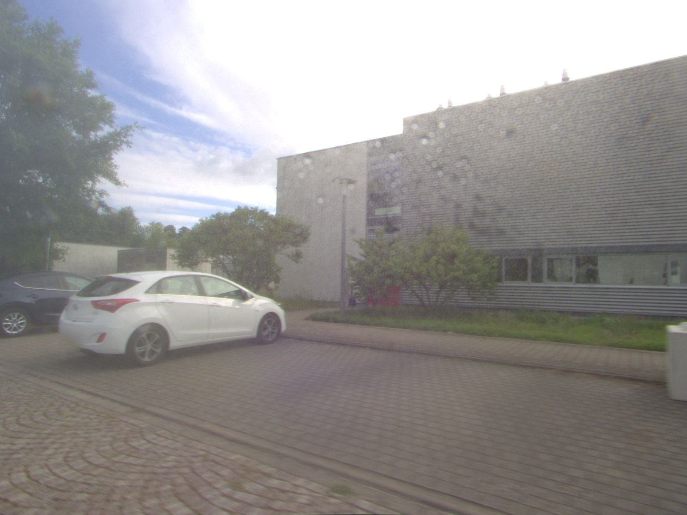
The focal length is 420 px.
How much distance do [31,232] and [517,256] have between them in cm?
2065

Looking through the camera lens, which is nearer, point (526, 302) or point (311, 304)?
point (526, 302)

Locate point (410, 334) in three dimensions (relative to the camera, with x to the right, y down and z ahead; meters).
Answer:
(1.61, 1.78, 9.99)

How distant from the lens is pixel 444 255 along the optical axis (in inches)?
489

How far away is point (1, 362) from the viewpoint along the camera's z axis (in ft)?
22.9

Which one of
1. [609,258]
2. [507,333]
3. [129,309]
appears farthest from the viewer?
[609,258]

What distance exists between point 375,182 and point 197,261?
32.4ft

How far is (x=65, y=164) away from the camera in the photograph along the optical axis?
1550cm

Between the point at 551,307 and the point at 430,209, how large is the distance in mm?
6346

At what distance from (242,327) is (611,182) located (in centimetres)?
1376

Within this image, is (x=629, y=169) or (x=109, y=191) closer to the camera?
(x=629, y=169)

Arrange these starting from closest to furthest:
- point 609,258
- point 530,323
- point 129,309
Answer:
point 129,309
point 530,323
point 609,258

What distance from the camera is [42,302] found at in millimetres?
10070

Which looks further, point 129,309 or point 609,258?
point 609,258

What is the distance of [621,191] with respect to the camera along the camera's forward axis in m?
14.6

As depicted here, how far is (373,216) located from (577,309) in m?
10.1

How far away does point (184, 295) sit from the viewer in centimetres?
743

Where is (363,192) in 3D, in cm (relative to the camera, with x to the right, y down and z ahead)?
(100, -311, 2092)

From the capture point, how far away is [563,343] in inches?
351

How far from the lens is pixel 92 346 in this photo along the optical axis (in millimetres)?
6337

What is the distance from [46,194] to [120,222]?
135ft

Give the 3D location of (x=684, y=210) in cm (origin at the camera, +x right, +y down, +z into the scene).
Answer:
(1119, -150, 1352)

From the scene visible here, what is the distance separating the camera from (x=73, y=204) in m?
16.3
